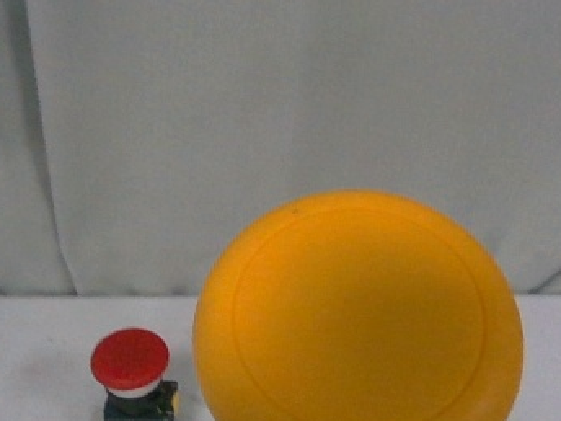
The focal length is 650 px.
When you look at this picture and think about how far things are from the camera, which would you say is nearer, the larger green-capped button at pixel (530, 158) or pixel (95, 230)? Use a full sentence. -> No larger green-capped button in view, so I can't say.
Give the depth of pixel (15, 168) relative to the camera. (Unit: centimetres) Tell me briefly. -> In camera coordinates, pixel (15, 168) has a depth of 35.2 cm.
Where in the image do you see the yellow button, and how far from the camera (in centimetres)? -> (361, 340), 7.0 cm
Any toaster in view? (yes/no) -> No.
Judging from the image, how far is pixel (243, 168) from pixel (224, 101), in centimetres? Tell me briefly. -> The distance of pixel (243, 168) from pixel (224, 101) is about 4.5 cm.
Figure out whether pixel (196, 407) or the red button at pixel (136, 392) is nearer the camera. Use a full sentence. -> Between the red button at pixel (136, 392) and pixel (196, 407), the one closer to the camera is the red button at pixel (136, 392).
